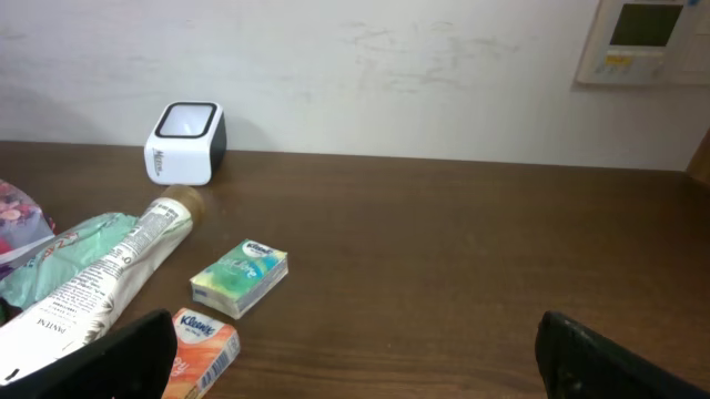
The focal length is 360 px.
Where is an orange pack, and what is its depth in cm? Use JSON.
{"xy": [208, 338], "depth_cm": 26.3}
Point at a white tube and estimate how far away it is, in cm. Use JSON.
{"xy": [70, 319], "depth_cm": 26.3}
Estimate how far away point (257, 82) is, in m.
0.577
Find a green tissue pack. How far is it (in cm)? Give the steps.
Location: (230, 286)
Endpoints: (207, 305), (269, 248)
Size in the image = sqrt((269 - 207)**2 + (305 - 248)**2) = 84 px
Actual size ~ 7.3 cm
Depth = focal length * actual size / size in the image = 360 * 7.3 / 84 = 31.3 cm
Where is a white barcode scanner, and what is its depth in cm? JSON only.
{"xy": [185, 145], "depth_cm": 48.9}
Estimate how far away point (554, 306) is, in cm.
33.4
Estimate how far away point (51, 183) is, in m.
0.508
